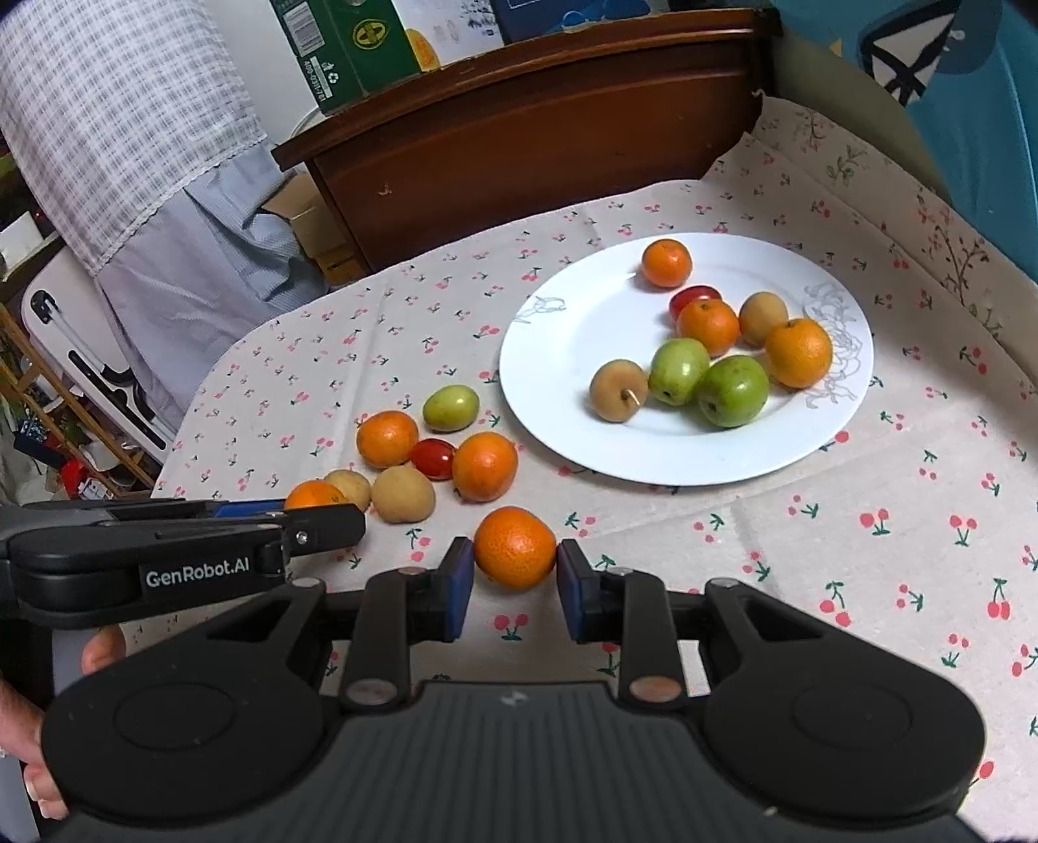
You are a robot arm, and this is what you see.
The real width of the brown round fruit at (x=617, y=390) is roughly 3.0 centimeters.
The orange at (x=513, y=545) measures 2.6 centimeters across.
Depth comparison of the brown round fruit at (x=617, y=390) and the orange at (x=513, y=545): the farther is the brown round fruit.
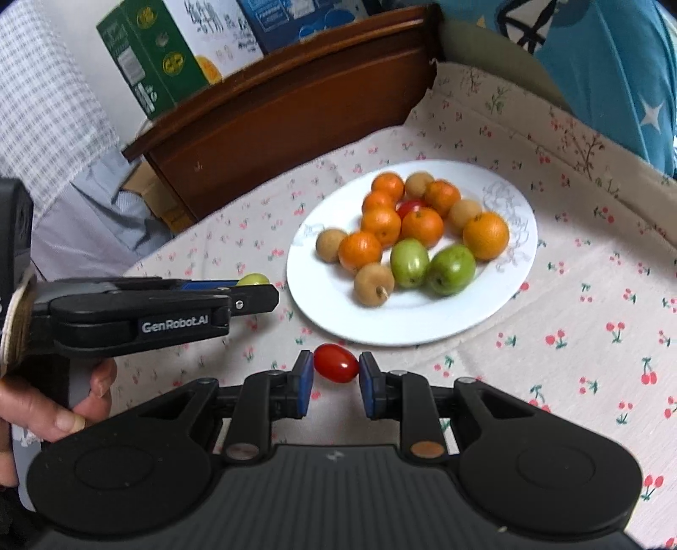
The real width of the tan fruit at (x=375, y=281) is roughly 2.7 centimeters.
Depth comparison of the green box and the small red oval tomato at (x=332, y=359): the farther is the green box.
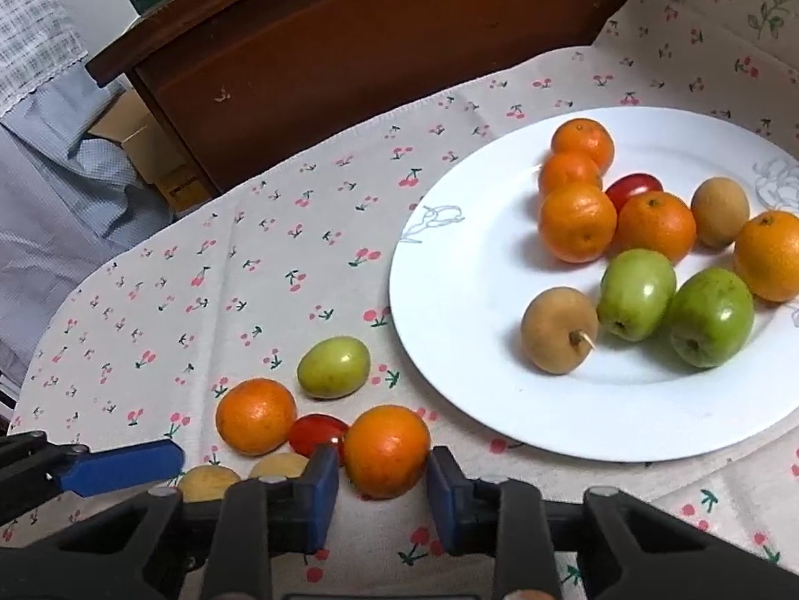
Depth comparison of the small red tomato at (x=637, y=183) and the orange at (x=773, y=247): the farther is the small red tomato.
